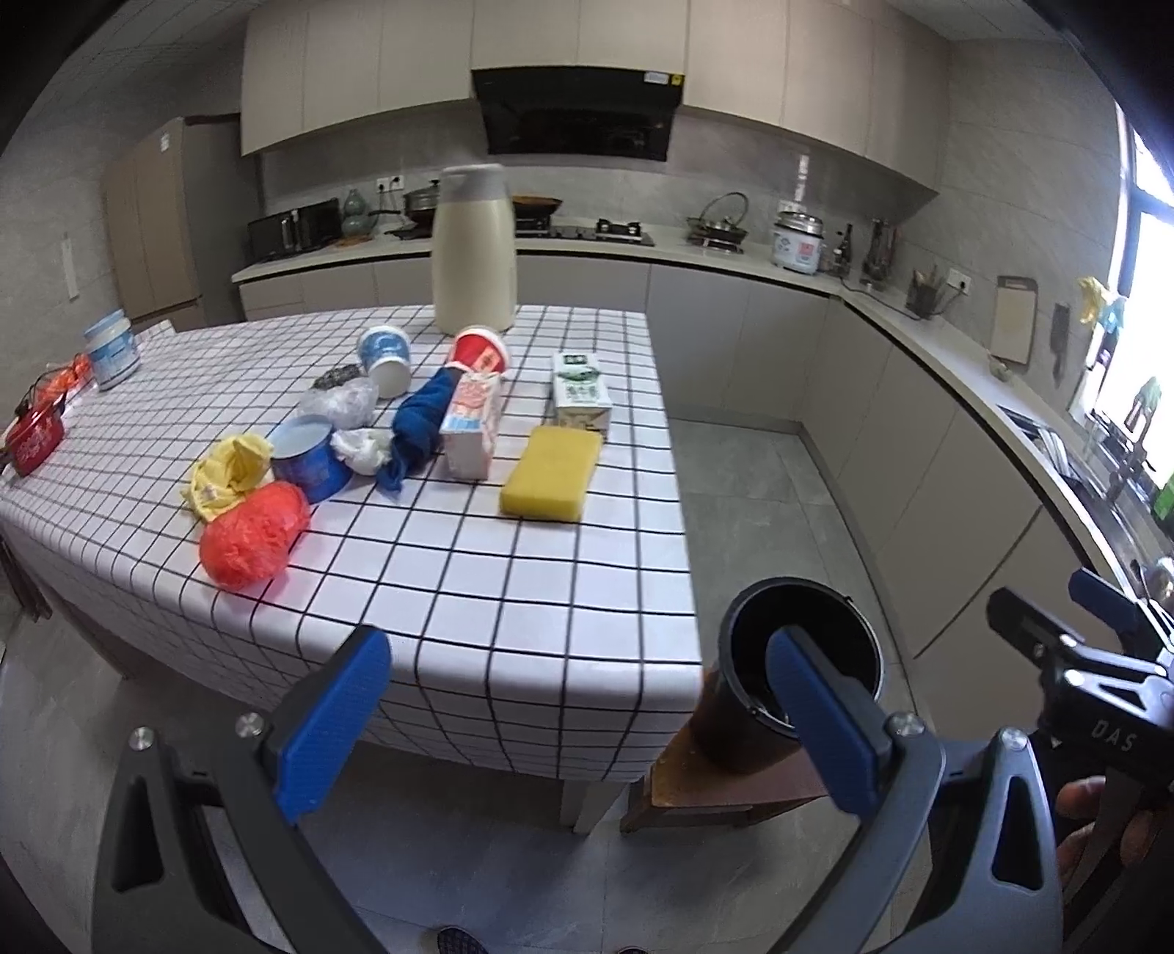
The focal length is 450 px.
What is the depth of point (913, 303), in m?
1.520
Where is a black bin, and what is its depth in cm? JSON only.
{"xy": [743, 733], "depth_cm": 46.9}
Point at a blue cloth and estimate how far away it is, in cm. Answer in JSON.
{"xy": [417, 419], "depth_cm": 37.5}
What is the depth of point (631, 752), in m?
0.314
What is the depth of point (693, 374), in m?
1.945
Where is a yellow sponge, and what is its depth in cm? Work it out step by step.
Pixel: (548, 481)
Endpoints: (518, 463), (588, 483)
Apparent size = sqrt((588 - 518)^2 + (483 - 463)^2) = 73 px
Physical size ≈ 6.0 cm
Distance = focal length * physical size / apparent size = 450 * 6.0 / 73 = 37.0 cm
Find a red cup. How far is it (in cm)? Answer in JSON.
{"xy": [478, 352], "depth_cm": 46.6}
